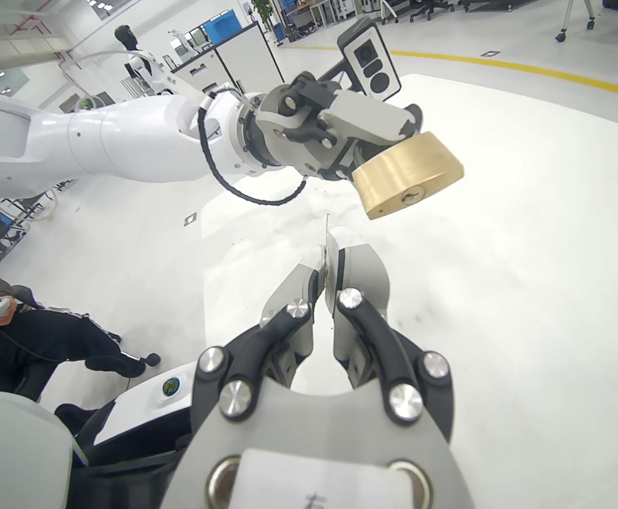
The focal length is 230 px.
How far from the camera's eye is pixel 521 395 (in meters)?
0.15

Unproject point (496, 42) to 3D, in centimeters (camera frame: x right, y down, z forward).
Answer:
(180.8, -201.7, 206.9)

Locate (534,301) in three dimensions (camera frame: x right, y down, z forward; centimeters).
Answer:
(18.3, 4.6, 18.1)

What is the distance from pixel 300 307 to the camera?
0.09 m

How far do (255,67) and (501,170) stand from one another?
94.62 inches

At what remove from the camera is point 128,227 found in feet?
9.56

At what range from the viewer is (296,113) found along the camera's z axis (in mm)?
158

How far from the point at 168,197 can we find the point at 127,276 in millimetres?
1277

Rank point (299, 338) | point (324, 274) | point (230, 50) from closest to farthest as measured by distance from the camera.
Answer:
point (299, 338) → point (324, 274) → point (230, 50)

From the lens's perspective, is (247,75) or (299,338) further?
(247,75)

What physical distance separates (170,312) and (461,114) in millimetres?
2032

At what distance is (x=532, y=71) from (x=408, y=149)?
249.3 cm

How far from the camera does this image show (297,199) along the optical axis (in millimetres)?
409

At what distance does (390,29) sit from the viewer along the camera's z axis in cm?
371.9

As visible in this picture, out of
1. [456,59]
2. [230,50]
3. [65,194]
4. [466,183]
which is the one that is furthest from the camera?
[65,194]

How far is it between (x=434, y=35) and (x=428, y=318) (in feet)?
13.32

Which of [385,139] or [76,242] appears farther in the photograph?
[76,242]

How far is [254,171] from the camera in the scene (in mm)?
264

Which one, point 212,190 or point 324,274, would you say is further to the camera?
point 212,190

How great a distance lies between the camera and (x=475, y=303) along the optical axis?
0.650ft

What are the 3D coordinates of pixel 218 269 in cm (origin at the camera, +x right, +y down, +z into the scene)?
(-15.8, 4.0, 38.7)

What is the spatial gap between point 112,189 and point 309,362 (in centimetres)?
531.6

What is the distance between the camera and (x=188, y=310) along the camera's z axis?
1.66 metres
